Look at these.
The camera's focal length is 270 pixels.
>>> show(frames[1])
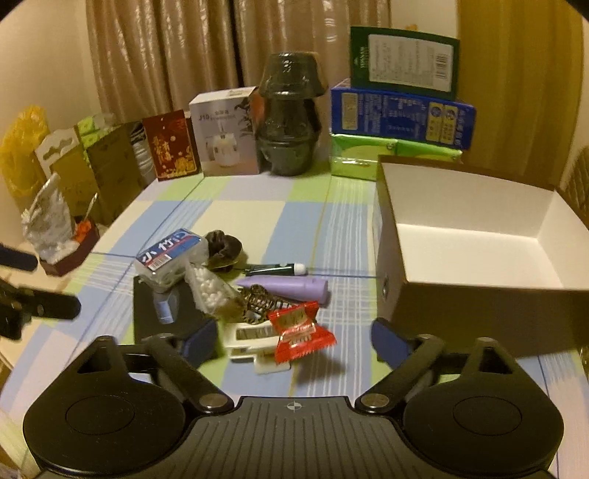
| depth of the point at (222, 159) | 56.9 cm |
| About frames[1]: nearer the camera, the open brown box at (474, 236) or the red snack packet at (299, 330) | The red snack packet |
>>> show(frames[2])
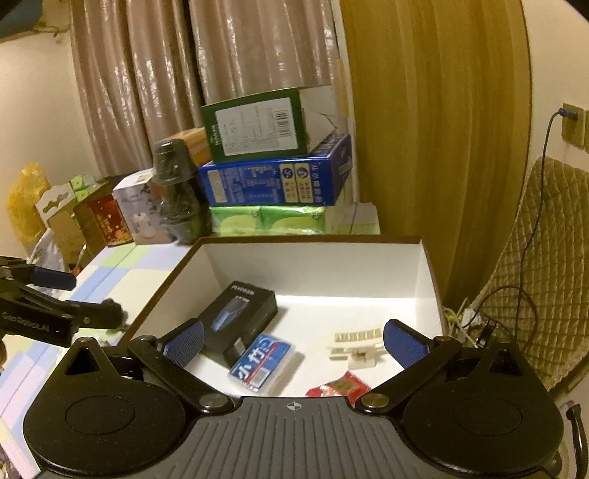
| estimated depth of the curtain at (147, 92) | 131.3 cm |
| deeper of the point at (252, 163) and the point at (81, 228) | The point at (81, 228) |
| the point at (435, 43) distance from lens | 43.0 cm |
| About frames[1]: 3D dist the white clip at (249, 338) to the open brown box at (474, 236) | 38.7 cm |
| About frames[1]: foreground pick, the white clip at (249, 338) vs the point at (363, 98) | The white clip at (249, 338) |
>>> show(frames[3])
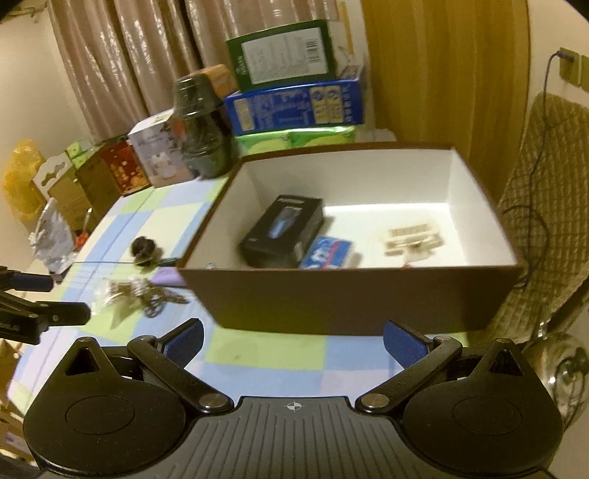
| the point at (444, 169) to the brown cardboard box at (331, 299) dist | 29.6 cm |
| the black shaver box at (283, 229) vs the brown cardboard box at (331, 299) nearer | The brown cardboard box |
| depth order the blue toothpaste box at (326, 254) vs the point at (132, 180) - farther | The point at (132, 180) |
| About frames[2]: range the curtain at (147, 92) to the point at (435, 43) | 159.6 cm |
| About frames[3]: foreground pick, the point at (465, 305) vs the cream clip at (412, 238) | The point at (465, 305) |
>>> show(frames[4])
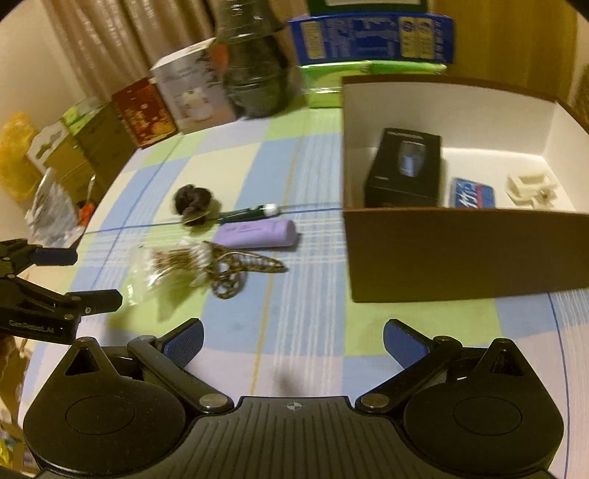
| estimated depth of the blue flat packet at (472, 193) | 24.8 cm |
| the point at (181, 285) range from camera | 29.8 cm |
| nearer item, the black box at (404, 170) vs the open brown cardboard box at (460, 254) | The open brown cardboard box |
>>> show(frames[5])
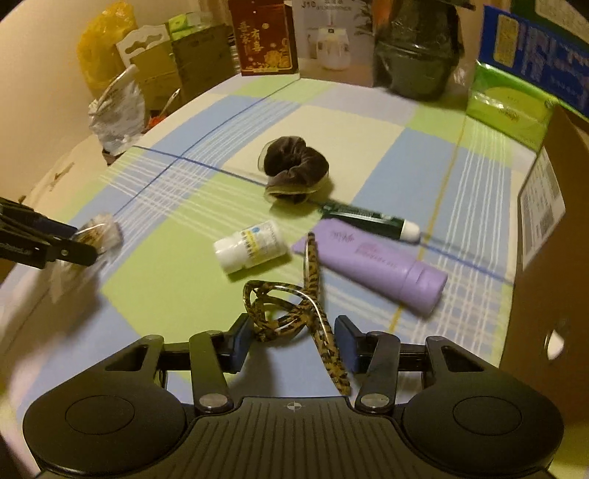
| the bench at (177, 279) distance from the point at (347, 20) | 41.8 cm |
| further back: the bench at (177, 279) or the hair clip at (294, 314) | The bench |
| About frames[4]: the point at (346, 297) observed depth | 25.3 cm |
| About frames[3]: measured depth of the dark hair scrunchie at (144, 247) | 46.2 cm |
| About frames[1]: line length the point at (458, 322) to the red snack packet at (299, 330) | 13.7 cm |
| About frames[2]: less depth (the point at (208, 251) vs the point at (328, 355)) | The point at (328, 355) |
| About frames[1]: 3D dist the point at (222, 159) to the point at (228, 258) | 31.1 cm |
